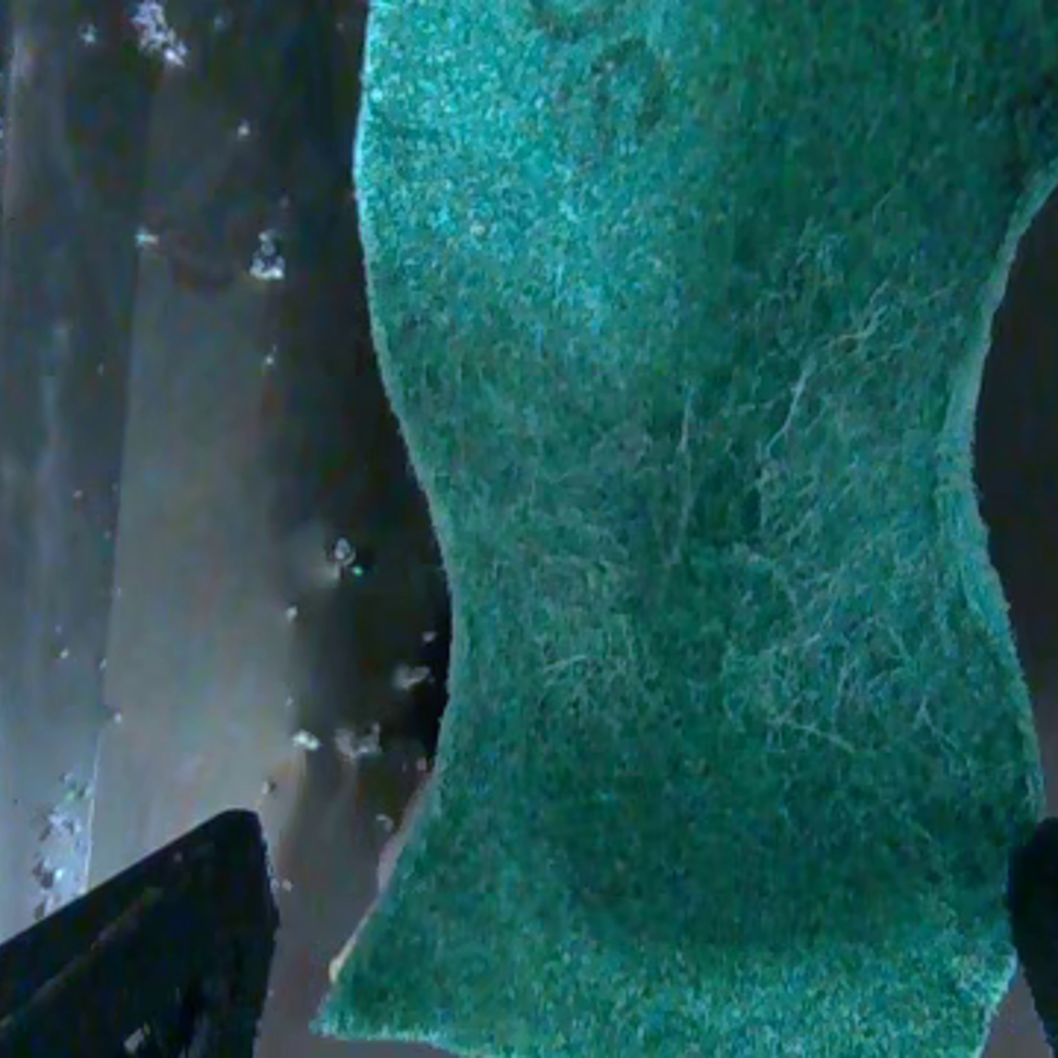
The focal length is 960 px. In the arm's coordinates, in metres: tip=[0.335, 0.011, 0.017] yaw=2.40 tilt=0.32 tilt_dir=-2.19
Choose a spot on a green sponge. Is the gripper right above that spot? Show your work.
Green sponge: at (700, 192)
Where the gripper would land: (635, 867)
Error right in the picture ≈ 0.005 m
Error up in the picture ≈ 0.064 m
Picture right, in the arm's axes = (cos(yaw), sin(yaw)) = (cos(2.40), sin(2.40)) = (-0.737, 0.675)
Picture up, in the arm's axes = (-sin(yaw), cos(yaw)) = (-0.675, -0.737)
Move = error right · picture right + error up · picture up = 0.005 · (-0.737, 0.675) + 0.064 · (-0.675, -0.737) = (-0.047, -0.044) m
Goal = tip + move = (0.335, 0.011) + (-0.047, -0.044) = (0.288, -0.033) m
Length of the move = √((-0.047)² + (-0.044)²) = 0.064 m
Lined up (within 0.02 m)? 0.064 ≥ 0.02, so no
